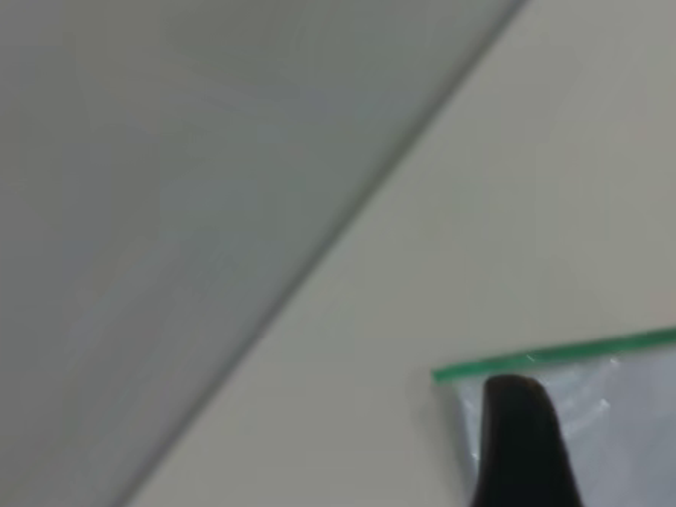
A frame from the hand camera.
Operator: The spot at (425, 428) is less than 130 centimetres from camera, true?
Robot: Yes.
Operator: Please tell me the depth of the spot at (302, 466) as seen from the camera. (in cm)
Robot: 68.0
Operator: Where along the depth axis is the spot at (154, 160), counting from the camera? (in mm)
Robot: 543
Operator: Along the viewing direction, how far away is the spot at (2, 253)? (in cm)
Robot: 48.5
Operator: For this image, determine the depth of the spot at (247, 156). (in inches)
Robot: 24.2
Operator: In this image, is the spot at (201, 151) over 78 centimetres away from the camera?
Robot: No.
